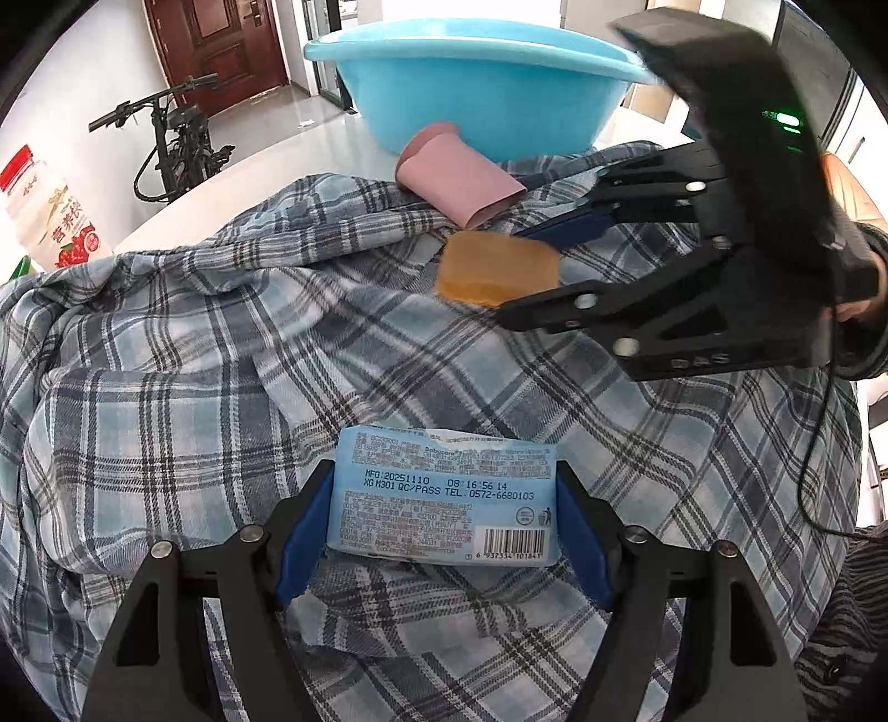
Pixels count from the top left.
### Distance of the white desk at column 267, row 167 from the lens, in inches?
10 in

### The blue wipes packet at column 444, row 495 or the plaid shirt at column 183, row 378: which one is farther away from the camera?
The plaid shirt

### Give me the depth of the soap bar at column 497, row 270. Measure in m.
0.16 m

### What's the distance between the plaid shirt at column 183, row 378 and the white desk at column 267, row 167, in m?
0.25 m

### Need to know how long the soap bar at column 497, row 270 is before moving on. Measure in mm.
60 mm

